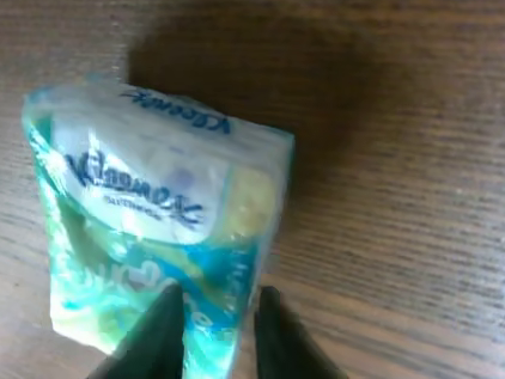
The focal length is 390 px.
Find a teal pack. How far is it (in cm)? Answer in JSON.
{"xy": [163, 173], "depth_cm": 7.1}
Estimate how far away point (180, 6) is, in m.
0.085
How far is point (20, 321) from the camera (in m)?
0.193
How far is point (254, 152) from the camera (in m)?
0.072
